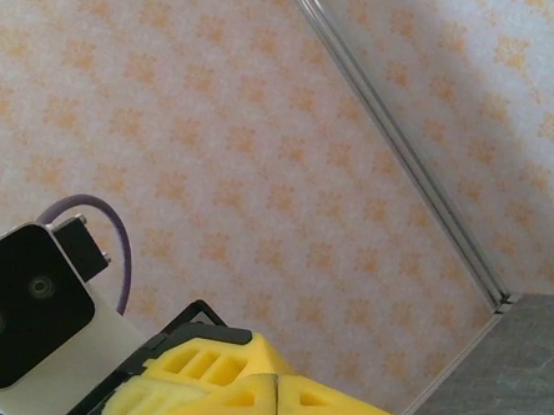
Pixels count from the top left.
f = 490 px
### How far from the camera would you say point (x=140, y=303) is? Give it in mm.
755 millimetres

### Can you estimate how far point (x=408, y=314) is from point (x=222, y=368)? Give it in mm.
829 millimetres

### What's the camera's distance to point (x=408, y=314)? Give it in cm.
90.8 centimetres

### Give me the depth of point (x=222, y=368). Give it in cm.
13.7 centimetres

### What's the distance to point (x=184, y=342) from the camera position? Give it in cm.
15.9 centimetres

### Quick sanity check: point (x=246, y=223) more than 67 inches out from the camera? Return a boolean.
false

